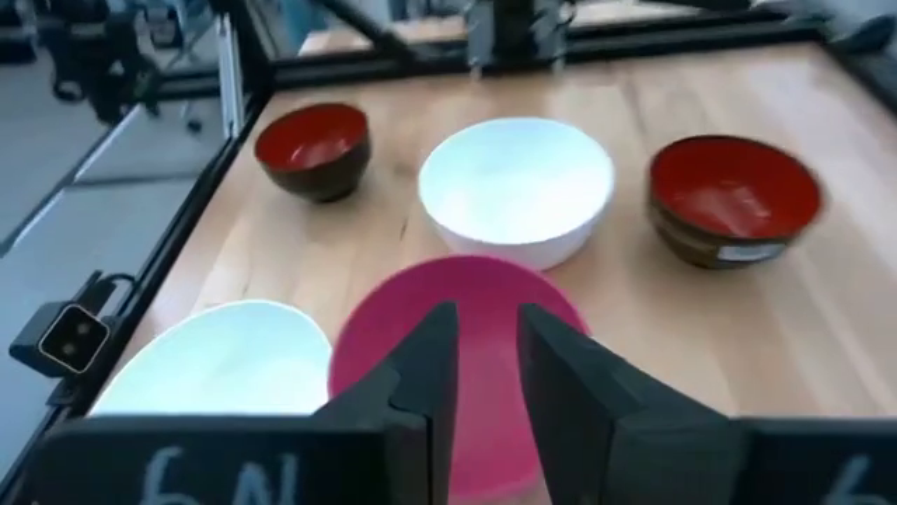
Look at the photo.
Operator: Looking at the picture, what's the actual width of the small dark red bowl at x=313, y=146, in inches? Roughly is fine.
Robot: 4 inches wide.
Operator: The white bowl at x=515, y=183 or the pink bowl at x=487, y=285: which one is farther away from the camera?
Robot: That's the white bowl.
